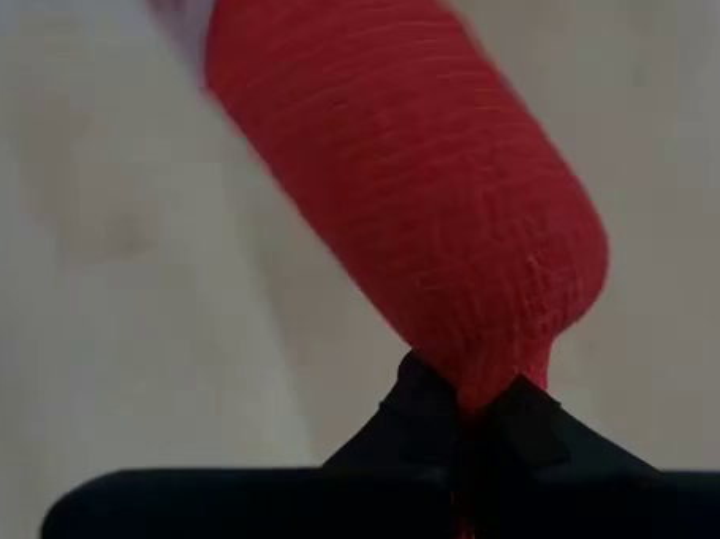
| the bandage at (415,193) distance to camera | 7.3 cm |
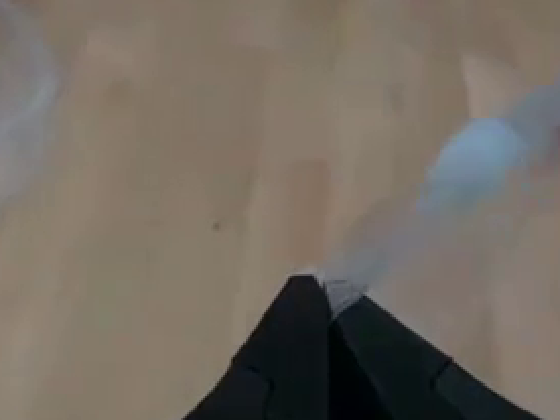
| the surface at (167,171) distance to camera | 37.3 cm |
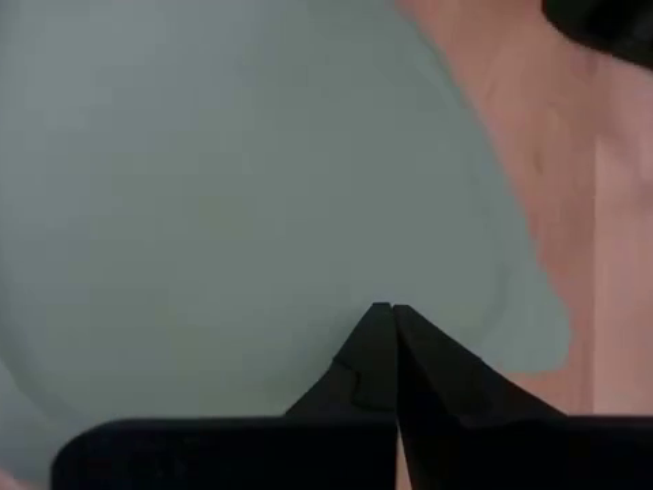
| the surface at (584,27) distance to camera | 9.6 cm |
